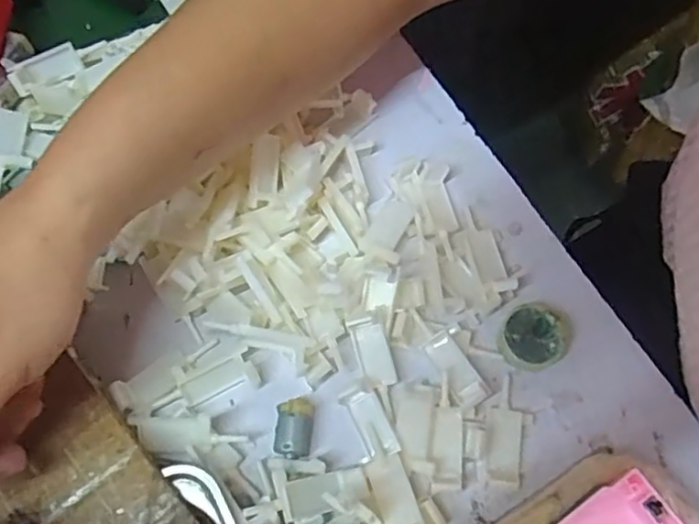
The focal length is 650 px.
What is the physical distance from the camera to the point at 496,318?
36.0 centimetres

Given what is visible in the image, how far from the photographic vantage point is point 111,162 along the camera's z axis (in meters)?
0.25

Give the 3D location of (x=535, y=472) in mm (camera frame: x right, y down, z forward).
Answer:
(93, 105, 329)

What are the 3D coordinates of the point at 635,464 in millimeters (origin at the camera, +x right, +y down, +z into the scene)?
(130, 92, 299)

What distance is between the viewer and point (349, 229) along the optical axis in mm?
367

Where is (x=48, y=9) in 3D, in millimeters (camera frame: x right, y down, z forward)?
(-206, -173, 440)

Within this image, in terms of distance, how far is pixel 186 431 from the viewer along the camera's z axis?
1.061ft

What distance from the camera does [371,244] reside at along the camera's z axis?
0.36m

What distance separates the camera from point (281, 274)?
0.35 meters

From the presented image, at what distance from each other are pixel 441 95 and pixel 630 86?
2.631 ft

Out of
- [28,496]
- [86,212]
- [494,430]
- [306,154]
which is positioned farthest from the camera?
[306,154]

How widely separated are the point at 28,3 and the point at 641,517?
0.48 meters

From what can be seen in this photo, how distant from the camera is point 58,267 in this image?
0.24 m

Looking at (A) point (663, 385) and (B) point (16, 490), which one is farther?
(A) point (663, 385)

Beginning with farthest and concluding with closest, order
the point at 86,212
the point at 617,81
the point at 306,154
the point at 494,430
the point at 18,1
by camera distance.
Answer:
the point at 617,81
the point at 18,1
the point at 306,154
the point at 494,430
the point at 86,212

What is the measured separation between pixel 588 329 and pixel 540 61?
79.8 centimetres

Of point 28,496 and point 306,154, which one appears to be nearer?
point 28,496

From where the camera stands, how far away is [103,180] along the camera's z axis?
0.25m

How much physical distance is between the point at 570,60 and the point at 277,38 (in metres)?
0.89

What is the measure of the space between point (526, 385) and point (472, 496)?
0.211 ft

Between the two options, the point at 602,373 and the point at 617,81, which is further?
the point at 617,81

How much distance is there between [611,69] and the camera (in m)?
1.12
